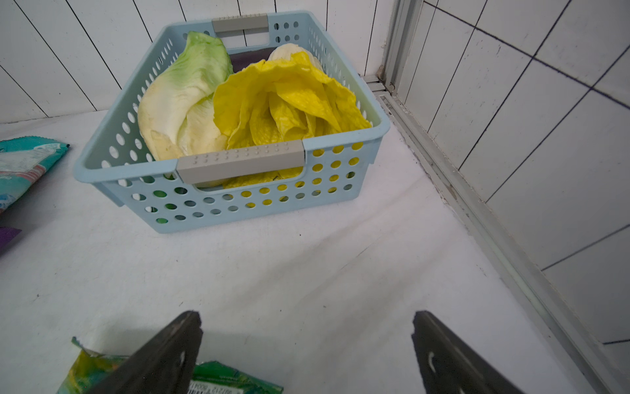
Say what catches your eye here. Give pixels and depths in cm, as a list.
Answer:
- green candy bag (238,379): 13.4 cm

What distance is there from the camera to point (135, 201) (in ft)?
0.51

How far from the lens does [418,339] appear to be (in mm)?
92

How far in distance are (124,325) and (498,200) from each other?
37.7cm

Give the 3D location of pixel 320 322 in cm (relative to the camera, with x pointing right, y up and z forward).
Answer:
(1.0, -8.4, 15.8)

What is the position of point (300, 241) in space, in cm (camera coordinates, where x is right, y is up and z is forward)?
(-0.5, -3.7, 19.6)

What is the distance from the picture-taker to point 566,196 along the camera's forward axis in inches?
7.59

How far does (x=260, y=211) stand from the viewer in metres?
0.20

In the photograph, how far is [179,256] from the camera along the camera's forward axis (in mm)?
189

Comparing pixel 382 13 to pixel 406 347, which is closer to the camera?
pixel 406 347

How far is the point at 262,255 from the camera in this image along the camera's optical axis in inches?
7.44

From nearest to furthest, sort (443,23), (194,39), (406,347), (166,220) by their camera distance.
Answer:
(406,347) < (166,220) < (194,39) < (443,23)

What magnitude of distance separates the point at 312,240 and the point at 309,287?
3.9cm

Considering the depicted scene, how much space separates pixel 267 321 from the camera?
0.16 meters

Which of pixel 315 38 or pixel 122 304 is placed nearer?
pixel 122 304

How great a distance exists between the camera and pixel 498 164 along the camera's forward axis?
249 millimetres

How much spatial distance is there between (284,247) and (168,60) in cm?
26.4

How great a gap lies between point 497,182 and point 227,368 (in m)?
0.32
